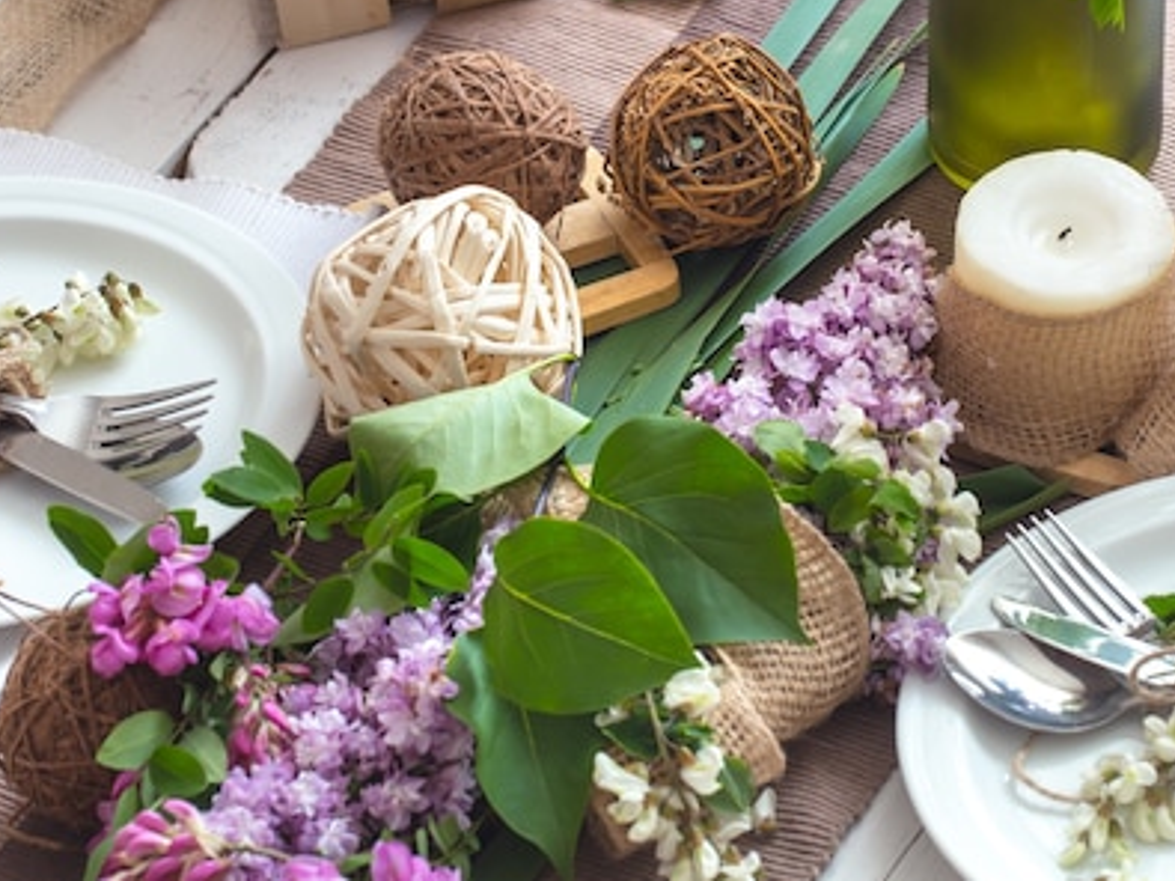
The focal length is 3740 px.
Along the viewing direction, how far away is the cutlery set at (1122,653)? (Unit: centimetres) A rough figure will do. Answer: Roughly 118cm.
